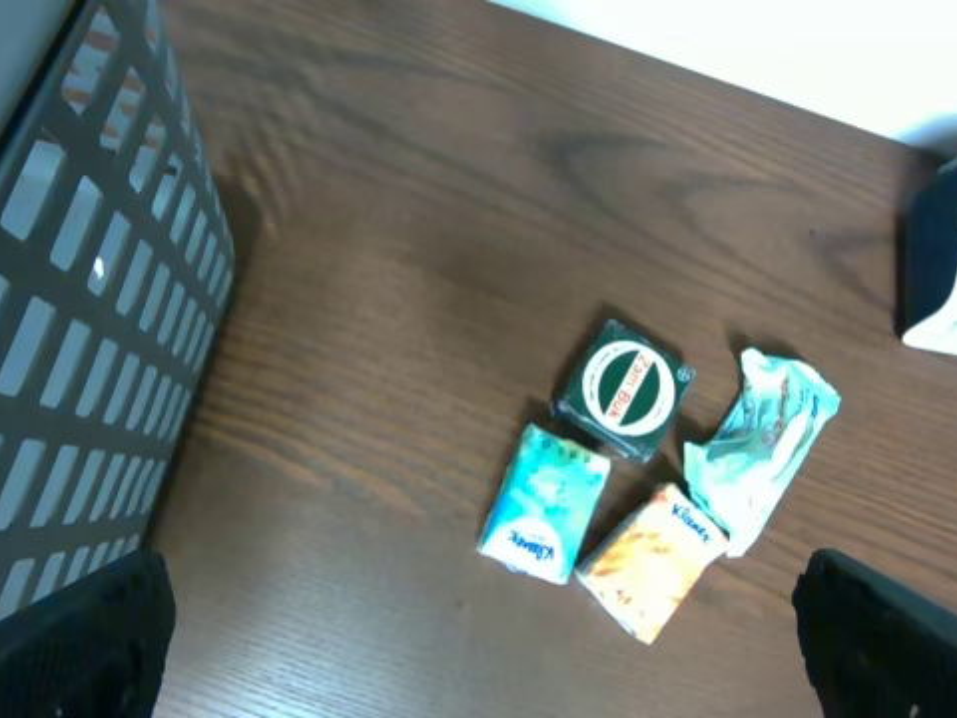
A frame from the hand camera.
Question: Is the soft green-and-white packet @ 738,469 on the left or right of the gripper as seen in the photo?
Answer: Looks like right.

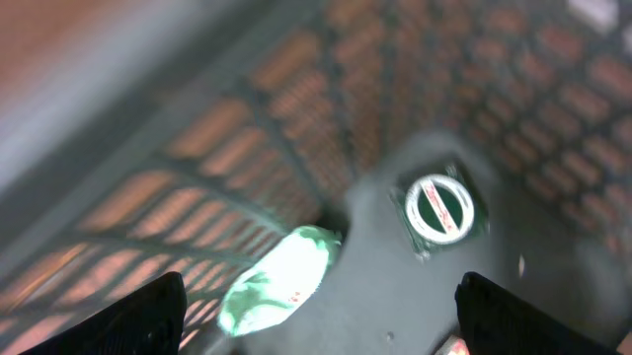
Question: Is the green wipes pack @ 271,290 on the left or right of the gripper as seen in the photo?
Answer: Looks like left.

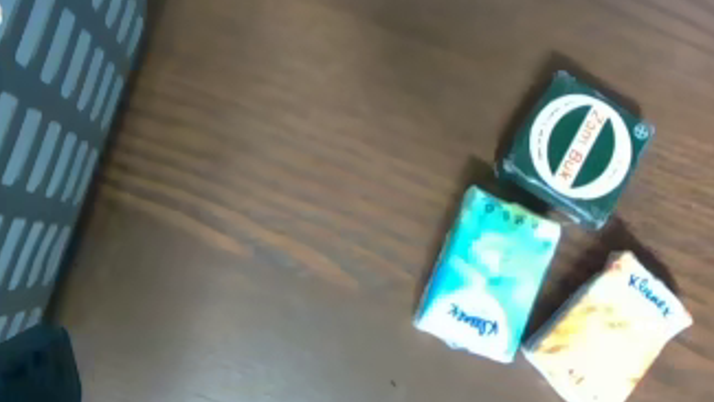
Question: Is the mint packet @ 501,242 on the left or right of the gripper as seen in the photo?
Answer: Looks like right.

